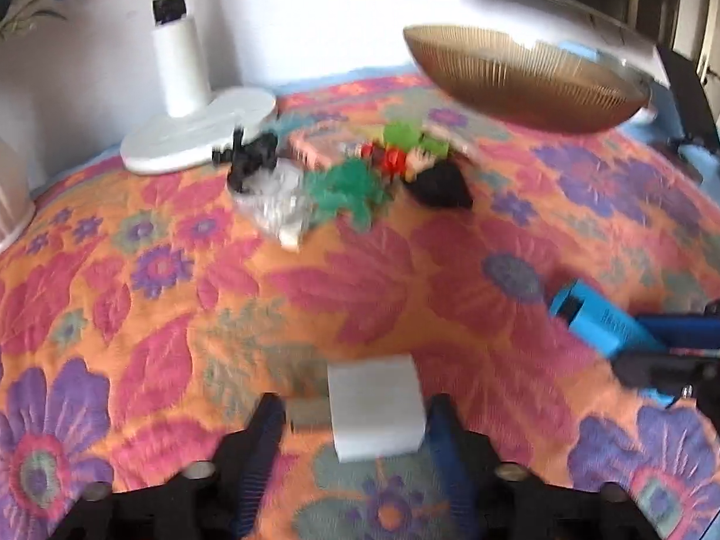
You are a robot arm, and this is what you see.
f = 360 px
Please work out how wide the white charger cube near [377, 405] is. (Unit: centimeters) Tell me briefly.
The white charger cube near [377, 405]: about 2.9 cm.
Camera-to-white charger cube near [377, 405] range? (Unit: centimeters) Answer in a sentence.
The white charger cube near [377, 405] sits about 10.7 cm away.
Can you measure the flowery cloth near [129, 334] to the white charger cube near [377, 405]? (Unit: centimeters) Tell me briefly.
~12.8 cm
